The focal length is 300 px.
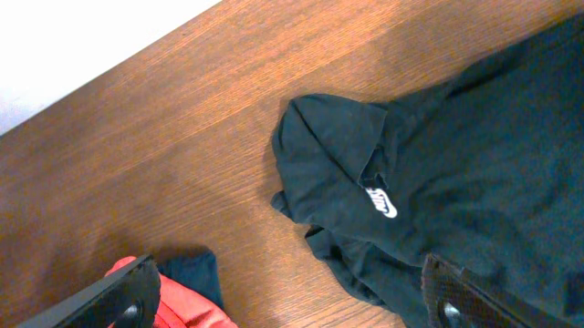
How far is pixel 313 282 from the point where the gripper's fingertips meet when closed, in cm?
23.9

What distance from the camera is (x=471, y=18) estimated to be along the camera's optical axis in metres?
0.307

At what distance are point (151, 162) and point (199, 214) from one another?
9.6 cm

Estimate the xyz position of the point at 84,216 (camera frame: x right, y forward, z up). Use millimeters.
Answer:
(-280, 394, -70)

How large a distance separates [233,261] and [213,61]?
0.245 metres

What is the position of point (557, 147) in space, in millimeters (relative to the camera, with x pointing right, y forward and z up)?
(249, 276, 17)

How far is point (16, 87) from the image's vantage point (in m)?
0.378

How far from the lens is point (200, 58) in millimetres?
378

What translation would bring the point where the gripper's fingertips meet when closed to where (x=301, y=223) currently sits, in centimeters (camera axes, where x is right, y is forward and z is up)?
(1.0, 22.5, -3.0)

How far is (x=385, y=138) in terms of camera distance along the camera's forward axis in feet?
1.025

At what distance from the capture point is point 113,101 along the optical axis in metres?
0.403

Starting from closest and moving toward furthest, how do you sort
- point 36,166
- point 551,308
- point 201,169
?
point 551,308
point 201,169
point 36,166

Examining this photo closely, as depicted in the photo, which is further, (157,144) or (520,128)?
(157,144)

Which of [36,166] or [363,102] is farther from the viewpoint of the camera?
[36,166]

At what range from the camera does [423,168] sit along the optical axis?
301 mm

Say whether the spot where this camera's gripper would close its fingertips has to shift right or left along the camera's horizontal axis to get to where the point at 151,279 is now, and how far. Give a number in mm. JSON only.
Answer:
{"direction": "left", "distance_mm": 42}

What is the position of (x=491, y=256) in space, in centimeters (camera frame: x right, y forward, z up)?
(18.8, 27.8, -8.7)

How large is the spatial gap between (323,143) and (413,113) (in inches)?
3.91

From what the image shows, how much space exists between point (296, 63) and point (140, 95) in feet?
0.701

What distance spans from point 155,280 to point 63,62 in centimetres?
40.7

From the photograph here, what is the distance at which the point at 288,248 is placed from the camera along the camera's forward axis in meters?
0.324

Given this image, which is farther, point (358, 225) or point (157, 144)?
point (157, 144)

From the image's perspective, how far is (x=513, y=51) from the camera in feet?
0.965

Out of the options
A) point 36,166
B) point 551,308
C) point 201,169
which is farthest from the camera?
point 36,166

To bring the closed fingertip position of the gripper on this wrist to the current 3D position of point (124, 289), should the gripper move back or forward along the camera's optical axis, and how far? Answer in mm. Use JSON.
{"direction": "back", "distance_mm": 19}

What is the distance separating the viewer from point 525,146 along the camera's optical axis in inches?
11.10

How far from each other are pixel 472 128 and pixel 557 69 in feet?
0.308
